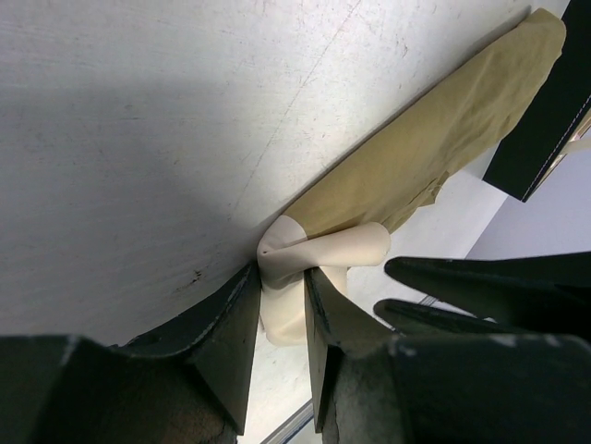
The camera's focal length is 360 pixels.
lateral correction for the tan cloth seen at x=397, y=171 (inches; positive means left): -2.0
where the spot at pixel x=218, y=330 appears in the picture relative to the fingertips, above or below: below
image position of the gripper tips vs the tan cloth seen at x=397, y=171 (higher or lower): lower
